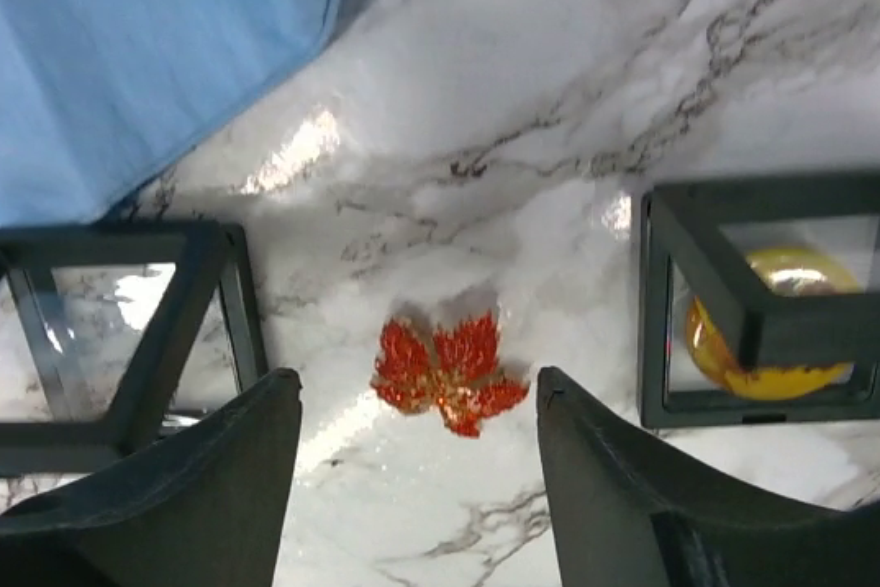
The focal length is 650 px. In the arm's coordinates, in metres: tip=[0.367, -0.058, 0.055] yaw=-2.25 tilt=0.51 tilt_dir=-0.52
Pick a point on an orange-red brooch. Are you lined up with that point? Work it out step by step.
Orange-red brooch: pixel (446, 369)
Spot straight below the gripper: (432, 313)
Offset right in the image ≈ 0.004 m
Offset up in the image ≈ -0.017 m
Image right, in the arm's axes = (cos(yaw), sin(yaw)) = (cos(-2.25), sin(-2.25)) = (-0.628, -0.778)
Image up, in the arm's axes = (-sin(yaw), cos(yaw)) = (0.778, -0.628)
Move = offset right × image right + offset up × image up = 0.004 × (-0.628, -0.778) + (-0.017) × (0.778, -0.628) = (-0.016, 0.008) m
Goal = tip + move = (0.367, -0.058) + (-0.016, 0.008) = (0.351, -0.050) m
Length of the move = √((-0.016)² + 0.008²) = 0.018 m
Lined up (within 0.02 m)? 0.018 < 0.02, so yes
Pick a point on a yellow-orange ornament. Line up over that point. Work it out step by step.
Yellow-orange ornament: pixel (792, 271)
Spot straight below the gripper: (432, 313)
Offset right in the image ≈ 0.092 m
Offset up in the image ≈ 0.019 m
Image right, in the arm's axes = (cos(yaw), sin(yaw)) = (cos(-2.25), sin(-2.25)) = (-0.628, -0.778)
Image up, in the arm's axes = (-sin(yaw), cos(yaw)) = (0.778, -0.628)
Move = offset right × image right + offset up × image up = 0.092 × (-0.628, -0.778) + 0.019 × (0.778, -0.628) = (-0.043, -0.084) m
Goal = tip + move = (0.367, -0.058) + (-0.043, -0.084) = (0.324, -0.142) m
Length of the move = √((-0.043)² + (-0.084)²) = 0.094 m
Already lined up (within 0.02 m)? 0.094 ≥ 0.02, so no
